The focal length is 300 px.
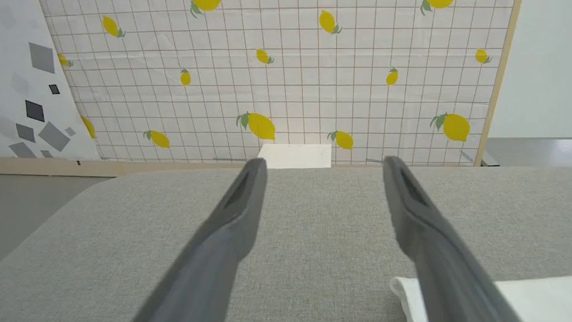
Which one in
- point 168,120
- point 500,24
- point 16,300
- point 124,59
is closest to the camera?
point 16,300

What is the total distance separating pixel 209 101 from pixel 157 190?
1.829 feet

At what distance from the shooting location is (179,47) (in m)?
0.856

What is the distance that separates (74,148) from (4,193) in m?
0.300

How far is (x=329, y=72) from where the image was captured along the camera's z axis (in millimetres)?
837

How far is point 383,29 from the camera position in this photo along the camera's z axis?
2.490 ft

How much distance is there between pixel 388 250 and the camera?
0.924 feet

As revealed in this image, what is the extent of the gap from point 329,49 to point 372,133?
28.9cm

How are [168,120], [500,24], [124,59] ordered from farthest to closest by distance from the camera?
[168,120] > [124,59] > [500,24]

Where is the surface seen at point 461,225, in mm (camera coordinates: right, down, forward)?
(184, 68, 303)

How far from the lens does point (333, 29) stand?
0.776 m

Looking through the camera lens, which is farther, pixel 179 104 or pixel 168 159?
pixel 168 159

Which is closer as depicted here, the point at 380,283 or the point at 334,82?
the point at 380,283

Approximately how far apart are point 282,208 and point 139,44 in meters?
0.762

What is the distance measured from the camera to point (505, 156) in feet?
3.528

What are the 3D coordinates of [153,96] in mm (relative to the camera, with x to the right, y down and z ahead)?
(-409, -200, 950)

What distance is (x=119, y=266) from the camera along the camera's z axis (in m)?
0.308

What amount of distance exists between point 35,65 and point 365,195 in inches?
42.60

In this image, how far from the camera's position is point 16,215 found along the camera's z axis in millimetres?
1009

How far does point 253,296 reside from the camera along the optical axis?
0.258 metres

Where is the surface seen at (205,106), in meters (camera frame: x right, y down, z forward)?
(-0.249, -0.172, 0.943)

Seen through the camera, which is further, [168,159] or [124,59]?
[168,159]

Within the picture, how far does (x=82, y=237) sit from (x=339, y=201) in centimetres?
29.4
